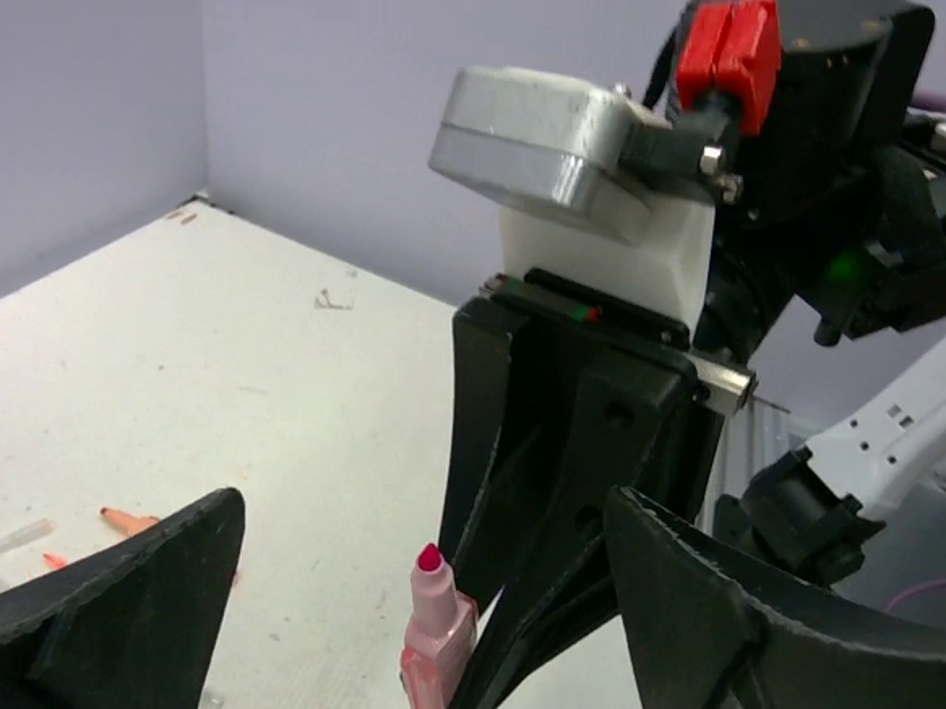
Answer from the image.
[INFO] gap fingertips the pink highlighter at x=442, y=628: 0.035 m
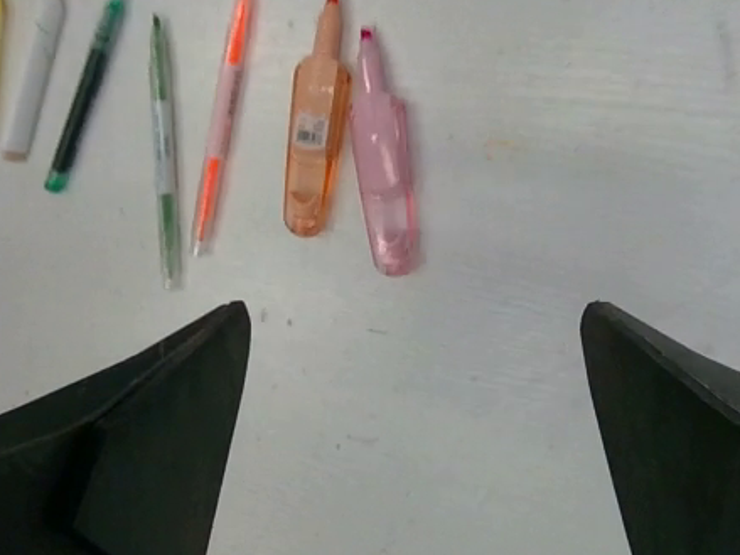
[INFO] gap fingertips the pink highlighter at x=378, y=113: 0.179 m
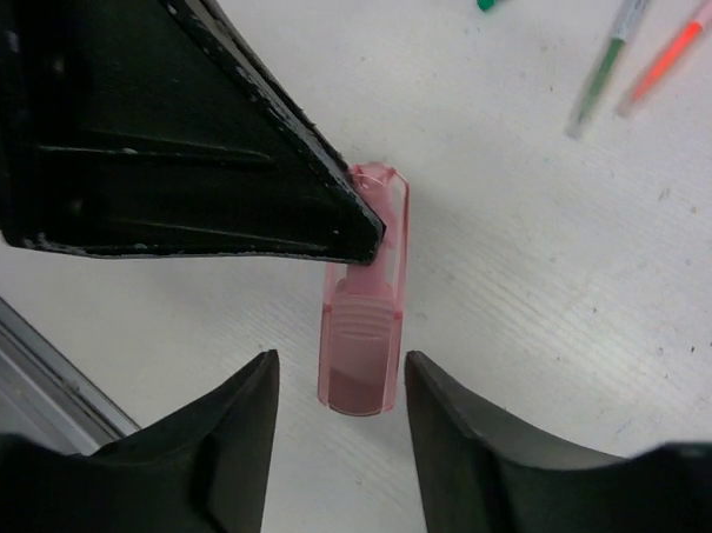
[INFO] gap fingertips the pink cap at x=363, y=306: 0.020 m
